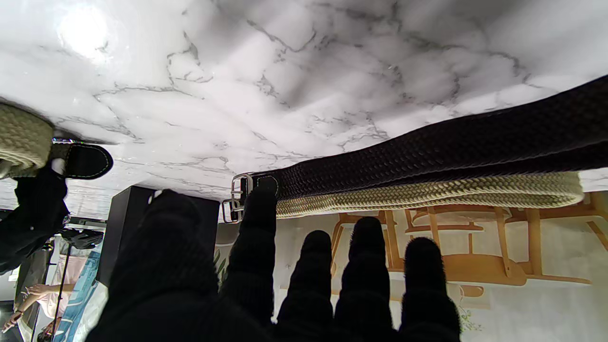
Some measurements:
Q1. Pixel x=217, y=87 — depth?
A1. 15 cm from the camera.

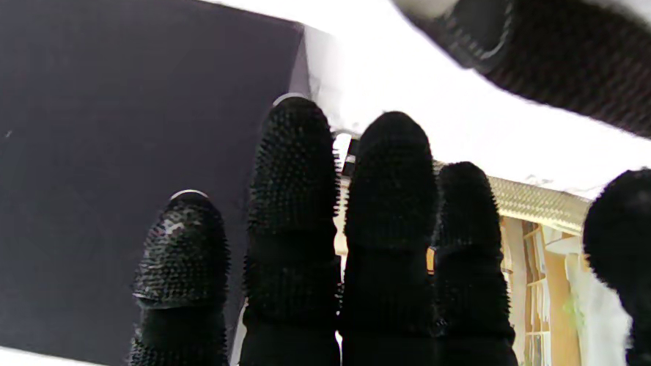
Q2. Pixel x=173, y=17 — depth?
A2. 17 cm from the camera.

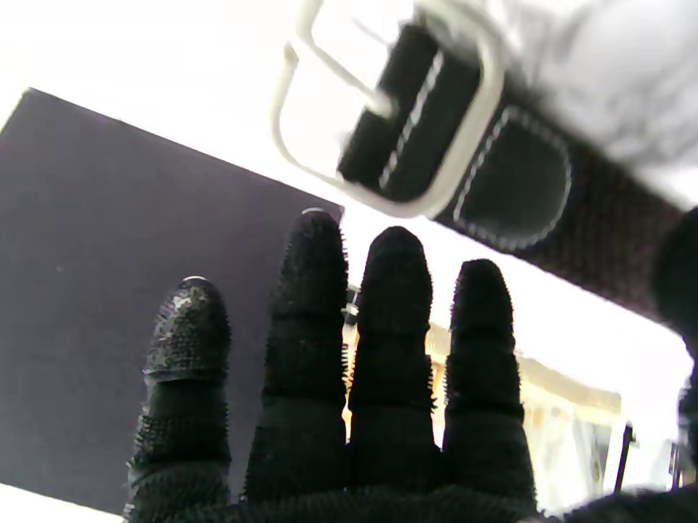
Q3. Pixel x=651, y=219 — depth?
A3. 10 cm from the camera.

